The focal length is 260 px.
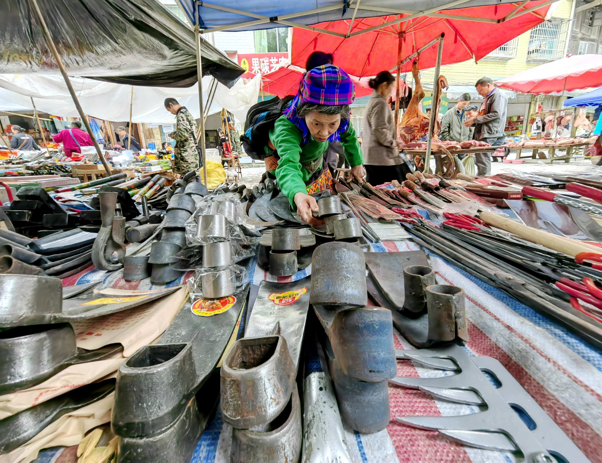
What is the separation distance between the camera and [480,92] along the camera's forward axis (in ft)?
14.3

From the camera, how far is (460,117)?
5160 millimetres

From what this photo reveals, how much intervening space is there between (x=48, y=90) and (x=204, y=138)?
733 centimetres

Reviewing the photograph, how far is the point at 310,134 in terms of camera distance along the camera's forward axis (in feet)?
5.56

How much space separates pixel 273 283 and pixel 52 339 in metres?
0.65

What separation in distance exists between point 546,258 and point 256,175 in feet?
27.7

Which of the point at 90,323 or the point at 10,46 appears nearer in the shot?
the point at 90,323

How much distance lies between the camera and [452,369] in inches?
26.3

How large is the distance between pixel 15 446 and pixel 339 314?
25.7 inches

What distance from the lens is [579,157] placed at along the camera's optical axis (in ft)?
28.9

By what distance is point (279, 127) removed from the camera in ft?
5.47

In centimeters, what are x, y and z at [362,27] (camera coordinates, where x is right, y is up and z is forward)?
(107, 357, 457)

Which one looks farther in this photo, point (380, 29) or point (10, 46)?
point (380, 29)

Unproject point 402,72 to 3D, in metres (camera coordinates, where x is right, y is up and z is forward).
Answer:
(2.08, 3.24, 5.31)

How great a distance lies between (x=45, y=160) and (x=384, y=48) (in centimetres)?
774

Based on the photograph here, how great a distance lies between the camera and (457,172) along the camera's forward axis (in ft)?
12.0

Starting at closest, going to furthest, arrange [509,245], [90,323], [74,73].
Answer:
[90,323] < [509,245] < [74,73]

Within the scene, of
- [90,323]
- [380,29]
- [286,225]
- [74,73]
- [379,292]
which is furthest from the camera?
[380,29]

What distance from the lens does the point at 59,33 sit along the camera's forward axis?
8.36 ft

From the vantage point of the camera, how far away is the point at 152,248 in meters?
1.16

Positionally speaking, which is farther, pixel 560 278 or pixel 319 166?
pixel 319 166

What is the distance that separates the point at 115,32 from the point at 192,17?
29.5 inches

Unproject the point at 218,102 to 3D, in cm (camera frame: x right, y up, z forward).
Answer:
(-254, 395, 796)
